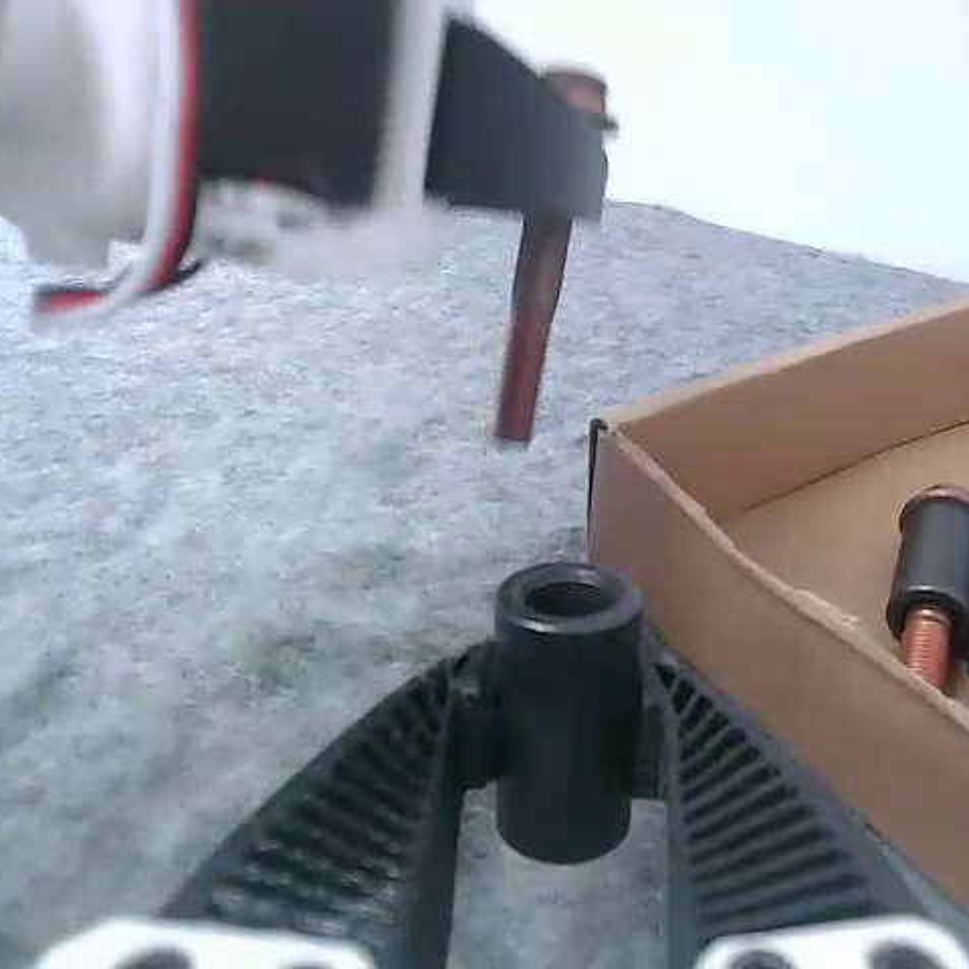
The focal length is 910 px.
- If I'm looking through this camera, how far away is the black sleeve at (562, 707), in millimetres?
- About 107 mm
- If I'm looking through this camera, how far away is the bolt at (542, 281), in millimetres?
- About 175 mm
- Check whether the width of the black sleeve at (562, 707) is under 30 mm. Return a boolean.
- True
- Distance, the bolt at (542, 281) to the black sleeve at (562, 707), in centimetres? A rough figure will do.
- About 9 cm
